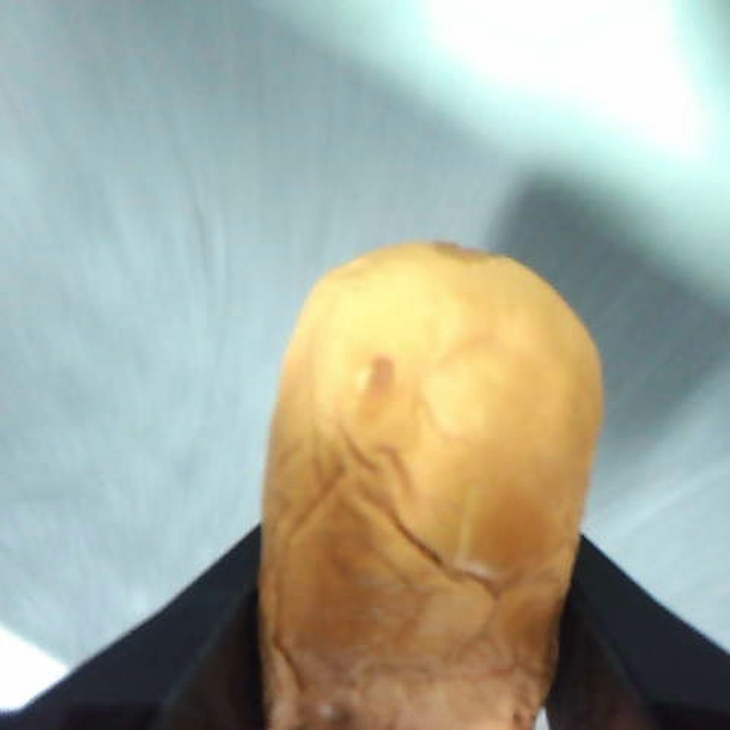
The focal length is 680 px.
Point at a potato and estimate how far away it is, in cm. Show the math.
Pixel: (435, 426)
Edges: (267, 474), (581, 514)
Apparent size = √((581 − 267)² + (514 − 474)²) = 317 px
Actual size ≈ 4.4 cm
Distance from the camera = focal length × actual size ÷ apparent size = 680 × 4.4 ÷ 317 = 9.4 cm
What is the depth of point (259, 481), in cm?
19.9
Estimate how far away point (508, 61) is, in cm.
16.3
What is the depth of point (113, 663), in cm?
7.4
